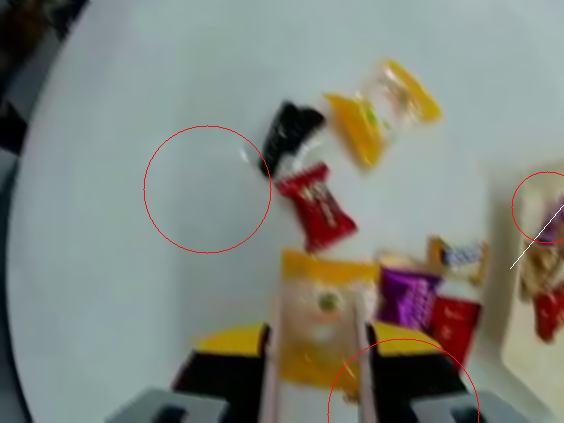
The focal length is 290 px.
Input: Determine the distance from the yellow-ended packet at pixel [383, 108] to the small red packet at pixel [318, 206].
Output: Approx. 0.072 m.
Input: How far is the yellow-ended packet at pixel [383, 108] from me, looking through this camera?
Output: Approx. 0.162 m.
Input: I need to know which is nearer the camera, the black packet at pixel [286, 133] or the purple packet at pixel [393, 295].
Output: The purple packet.
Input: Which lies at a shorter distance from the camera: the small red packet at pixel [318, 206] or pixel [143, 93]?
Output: The small red packet at pixel [318, 206].
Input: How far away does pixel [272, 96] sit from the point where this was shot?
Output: Approx. 0.189 m.
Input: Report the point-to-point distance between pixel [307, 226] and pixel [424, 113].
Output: Approx. 0.109 m.
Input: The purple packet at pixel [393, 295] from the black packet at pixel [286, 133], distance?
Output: Approx. 0.112 m.
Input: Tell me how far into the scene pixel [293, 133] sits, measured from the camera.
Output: Approx. 0.173 m.
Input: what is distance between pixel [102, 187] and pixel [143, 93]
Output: Approx. 0.077 m.
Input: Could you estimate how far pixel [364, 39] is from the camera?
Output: Approx. 0.197 m.
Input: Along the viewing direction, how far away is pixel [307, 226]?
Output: Approx. 0.162 m.
